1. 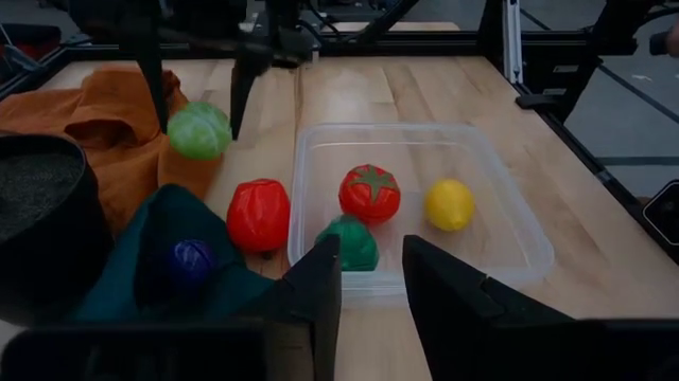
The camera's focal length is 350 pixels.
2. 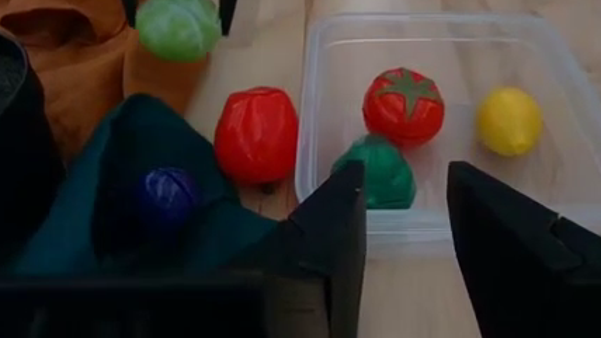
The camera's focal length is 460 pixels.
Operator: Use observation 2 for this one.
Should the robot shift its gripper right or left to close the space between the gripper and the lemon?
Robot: right
